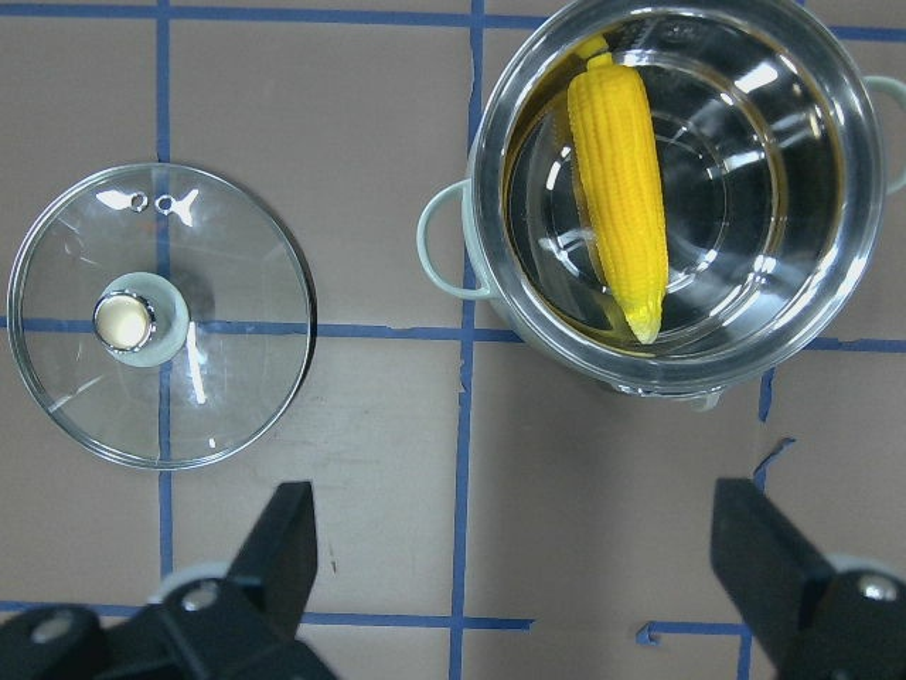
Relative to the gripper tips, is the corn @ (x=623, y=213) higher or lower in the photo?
higher

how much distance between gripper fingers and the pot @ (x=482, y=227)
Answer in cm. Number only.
24.6

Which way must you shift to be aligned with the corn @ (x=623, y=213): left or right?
right

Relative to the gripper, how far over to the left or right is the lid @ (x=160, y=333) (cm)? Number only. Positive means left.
+23.6

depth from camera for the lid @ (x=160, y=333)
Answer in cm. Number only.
47.3

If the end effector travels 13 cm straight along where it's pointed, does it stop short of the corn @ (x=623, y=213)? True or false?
true

